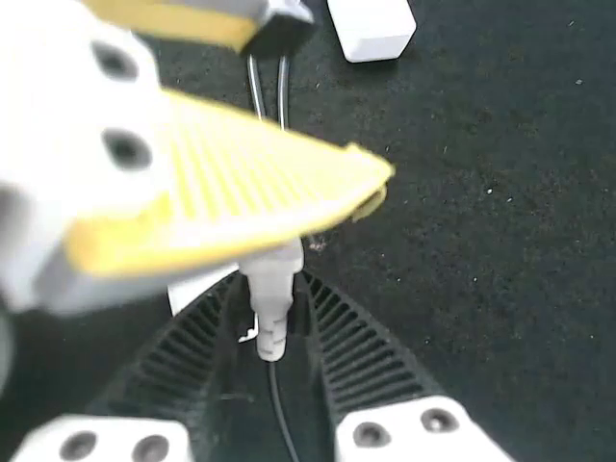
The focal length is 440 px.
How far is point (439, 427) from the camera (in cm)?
7.8
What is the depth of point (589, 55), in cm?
24.2
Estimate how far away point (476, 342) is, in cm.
19.5
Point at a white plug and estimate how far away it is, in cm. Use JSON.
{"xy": [375, 31], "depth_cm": 19.3}
